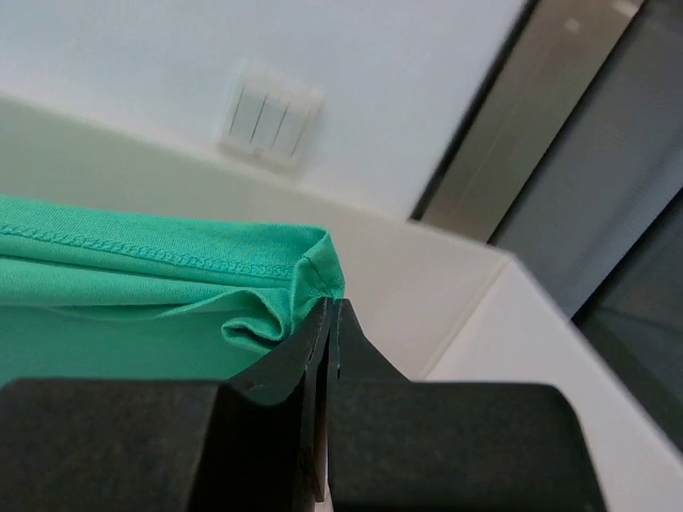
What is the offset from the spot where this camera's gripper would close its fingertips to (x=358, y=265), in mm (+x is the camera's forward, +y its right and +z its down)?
(366, 14, -4)

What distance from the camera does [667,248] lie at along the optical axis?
2.065 metres

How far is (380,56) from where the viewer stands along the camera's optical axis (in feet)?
1.376

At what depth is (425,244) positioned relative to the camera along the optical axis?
0.513 m

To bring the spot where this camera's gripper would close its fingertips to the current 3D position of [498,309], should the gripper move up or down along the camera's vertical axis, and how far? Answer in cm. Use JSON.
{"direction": "down", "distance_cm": 5.3}

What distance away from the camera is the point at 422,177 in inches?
19.42

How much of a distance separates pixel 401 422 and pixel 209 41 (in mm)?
445

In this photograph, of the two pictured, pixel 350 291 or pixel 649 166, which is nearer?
pixel 350 291

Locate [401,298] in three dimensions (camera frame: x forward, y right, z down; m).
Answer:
(0.549, 0.066, 0.059)

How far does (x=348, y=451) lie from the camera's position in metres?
0.031

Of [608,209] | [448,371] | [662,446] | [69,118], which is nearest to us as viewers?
[662,446]

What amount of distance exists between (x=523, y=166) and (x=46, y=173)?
313.7 centimetres

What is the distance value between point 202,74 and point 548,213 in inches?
113.83

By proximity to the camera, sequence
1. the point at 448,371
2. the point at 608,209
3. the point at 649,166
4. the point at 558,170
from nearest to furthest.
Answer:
the point at 448,371 < the point at 649,166 < the point at 608,209 < the point at 558,170

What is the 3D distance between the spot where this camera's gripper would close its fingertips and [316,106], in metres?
0.336

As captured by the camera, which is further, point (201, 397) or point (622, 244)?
point (622, 244)

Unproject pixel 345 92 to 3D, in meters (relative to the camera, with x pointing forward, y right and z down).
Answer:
(0.435, -0.006, -0.167)

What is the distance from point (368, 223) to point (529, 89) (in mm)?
2746

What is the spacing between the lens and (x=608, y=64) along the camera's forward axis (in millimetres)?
2661

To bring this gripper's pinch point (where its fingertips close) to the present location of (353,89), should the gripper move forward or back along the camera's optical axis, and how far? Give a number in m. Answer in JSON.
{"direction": "forward", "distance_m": 0.285}

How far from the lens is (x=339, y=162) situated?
1.559 ft

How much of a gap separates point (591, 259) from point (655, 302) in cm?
46.4

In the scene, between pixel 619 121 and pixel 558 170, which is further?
pixel 558 170

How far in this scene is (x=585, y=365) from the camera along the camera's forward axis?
0.394m

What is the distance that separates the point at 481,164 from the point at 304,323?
313.9 centimetres

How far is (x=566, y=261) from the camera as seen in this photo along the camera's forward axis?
104.47 inches

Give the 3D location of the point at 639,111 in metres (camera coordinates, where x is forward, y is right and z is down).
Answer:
(2.377, 1.658, -0.813)
